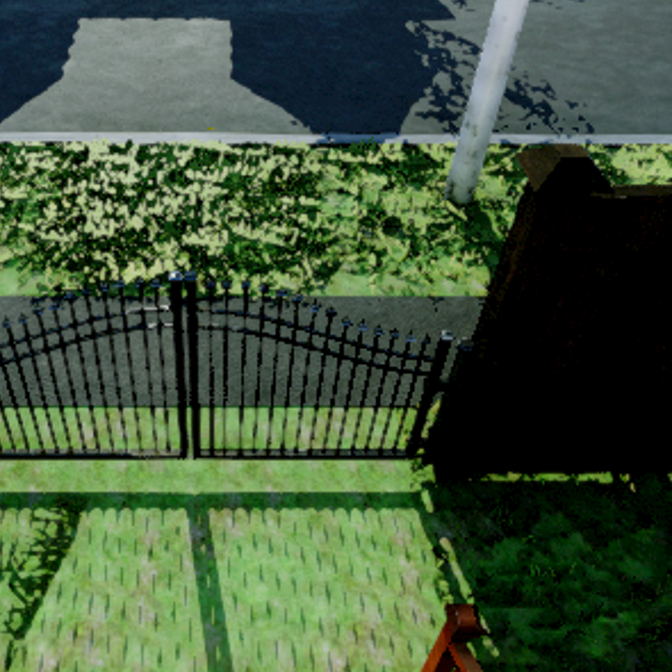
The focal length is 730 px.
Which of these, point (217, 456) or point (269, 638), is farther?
point (217, 456)

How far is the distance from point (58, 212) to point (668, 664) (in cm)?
622

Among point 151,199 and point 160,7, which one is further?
point 160,7

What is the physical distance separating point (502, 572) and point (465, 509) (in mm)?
484

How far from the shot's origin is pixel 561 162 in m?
3.52

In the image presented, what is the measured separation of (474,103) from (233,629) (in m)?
5.18

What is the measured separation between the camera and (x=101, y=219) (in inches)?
275

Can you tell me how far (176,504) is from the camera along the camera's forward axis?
496 cm

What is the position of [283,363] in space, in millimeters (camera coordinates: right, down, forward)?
(-467, 218, 6035)

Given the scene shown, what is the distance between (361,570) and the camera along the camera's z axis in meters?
4.81

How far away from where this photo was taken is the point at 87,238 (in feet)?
22.6

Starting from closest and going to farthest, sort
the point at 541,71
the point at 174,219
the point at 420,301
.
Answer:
the point at 420,301
the point at 174,219
the point at 541,71

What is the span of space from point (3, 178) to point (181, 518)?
4745mm

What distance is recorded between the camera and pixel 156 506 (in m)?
4.93

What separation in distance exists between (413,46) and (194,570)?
865 cm

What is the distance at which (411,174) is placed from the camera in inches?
328

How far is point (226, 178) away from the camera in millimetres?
7898

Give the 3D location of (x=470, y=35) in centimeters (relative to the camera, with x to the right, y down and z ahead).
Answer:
(193, -453, 1121)

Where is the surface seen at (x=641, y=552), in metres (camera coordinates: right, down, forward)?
(1.93, 1.40, 5.21)

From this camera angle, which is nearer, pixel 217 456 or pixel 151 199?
pixel 217 456

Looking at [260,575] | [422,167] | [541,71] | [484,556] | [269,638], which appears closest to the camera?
[269,638]

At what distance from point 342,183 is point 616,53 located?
18.1 feet

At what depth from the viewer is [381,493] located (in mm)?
5268
